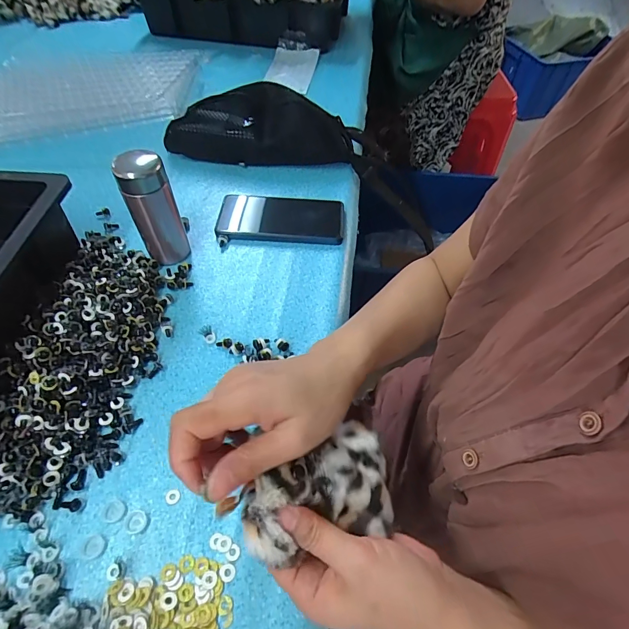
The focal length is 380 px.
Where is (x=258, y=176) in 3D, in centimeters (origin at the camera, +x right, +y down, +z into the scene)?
(-8.7, -21.3, 59.1)

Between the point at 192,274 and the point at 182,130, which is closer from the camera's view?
the point at 192,274

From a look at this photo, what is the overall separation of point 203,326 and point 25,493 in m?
0.207

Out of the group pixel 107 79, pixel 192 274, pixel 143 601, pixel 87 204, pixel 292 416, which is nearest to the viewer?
pixel 292 416

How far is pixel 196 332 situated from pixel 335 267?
0.186 metres

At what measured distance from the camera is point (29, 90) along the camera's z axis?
23.58 inches

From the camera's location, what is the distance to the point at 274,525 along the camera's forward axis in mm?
225

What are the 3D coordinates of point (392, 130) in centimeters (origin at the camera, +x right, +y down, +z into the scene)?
(28.6, -68.0, 141.2)

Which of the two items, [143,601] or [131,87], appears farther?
[131,87]

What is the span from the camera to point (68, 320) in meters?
0.374

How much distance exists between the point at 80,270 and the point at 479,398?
16.93 inches

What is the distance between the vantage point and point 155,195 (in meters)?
0.399

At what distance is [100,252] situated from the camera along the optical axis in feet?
1.539

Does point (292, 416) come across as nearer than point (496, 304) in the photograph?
Yes

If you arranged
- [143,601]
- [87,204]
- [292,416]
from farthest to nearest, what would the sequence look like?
[87,204], [143,601], [292,416]

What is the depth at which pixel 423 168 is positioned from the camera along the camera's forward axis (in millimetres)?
1445

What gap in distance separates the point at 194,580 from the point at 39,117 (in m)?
0.622

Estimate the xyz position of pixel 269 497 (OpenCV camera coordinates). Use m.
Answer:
(-0.027, 0.111, 0.232)

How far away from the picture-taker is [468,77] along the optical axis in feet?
3.976

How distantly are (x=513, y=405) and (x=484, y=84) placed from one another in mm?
1343

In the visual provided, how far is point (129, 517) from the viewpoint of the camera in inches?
12.25

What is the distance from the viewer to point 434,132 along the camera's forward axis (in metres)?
1.350

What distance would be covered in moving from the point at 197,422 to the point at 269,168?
19.06 inches
